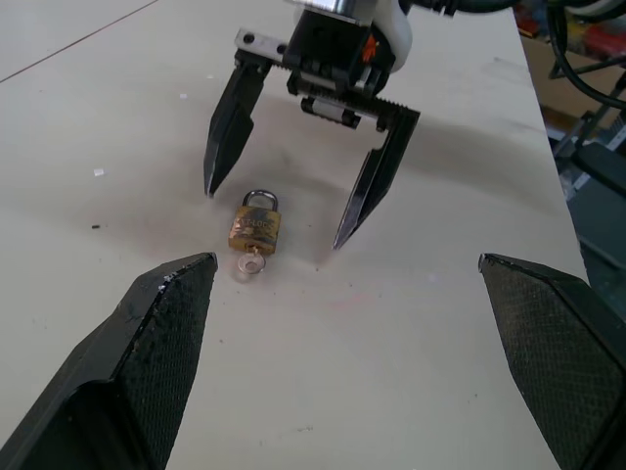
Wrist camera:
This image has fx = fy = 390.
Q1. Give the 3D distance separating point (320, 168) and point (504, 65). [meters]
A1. 0.317

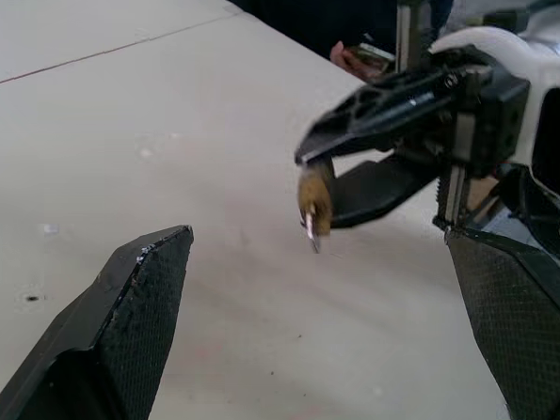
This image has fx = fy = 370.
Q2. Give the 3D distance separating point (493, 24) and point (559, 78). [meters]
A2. 0.047

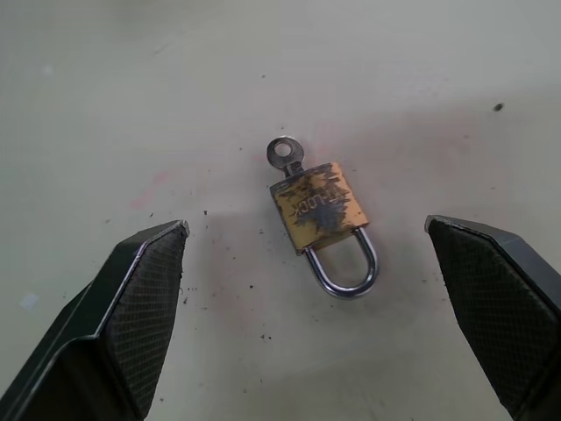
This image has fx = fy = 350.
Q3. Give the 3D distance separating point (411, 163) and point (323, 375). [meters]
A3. 0.072

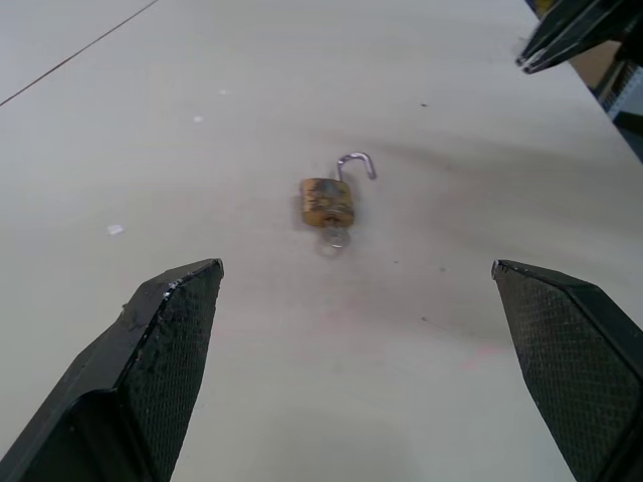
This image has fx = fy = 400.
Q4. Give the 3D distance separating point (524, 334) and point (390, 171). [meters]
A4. 0.131

